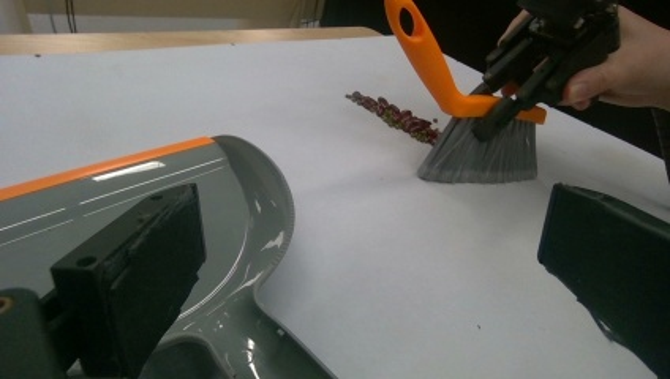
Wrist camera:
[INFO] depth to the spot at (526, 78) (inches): 12
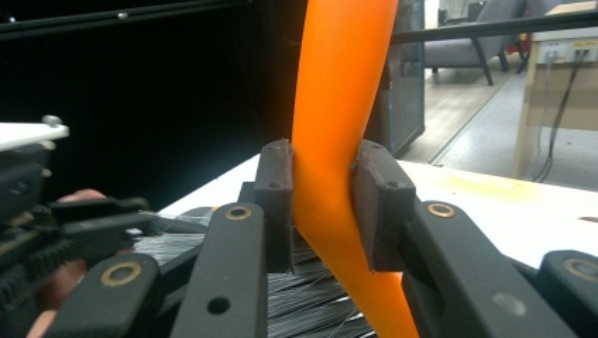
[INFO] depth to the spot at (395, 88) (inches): 67
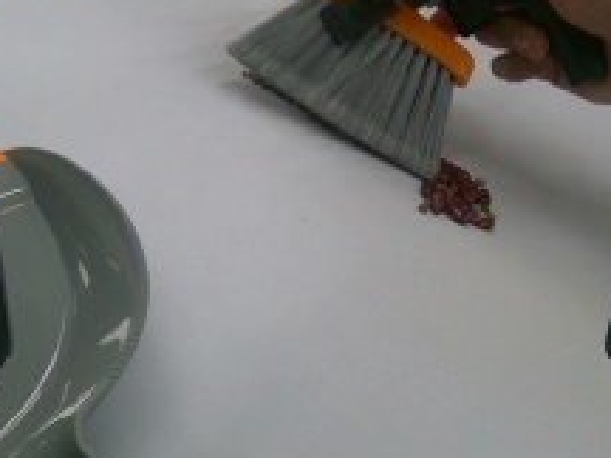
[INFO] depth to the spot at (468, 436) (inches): 9
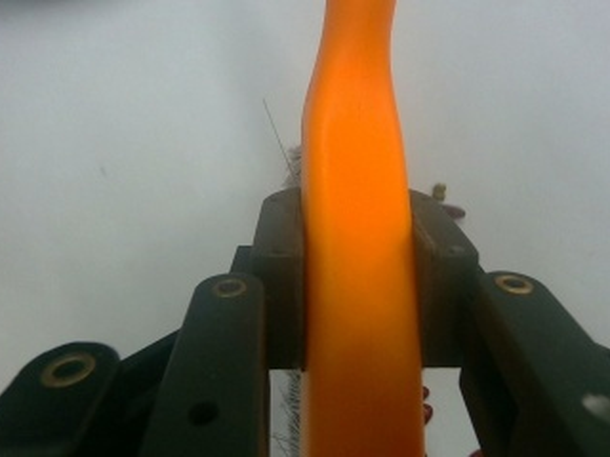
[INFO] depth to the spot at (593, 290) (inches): 6
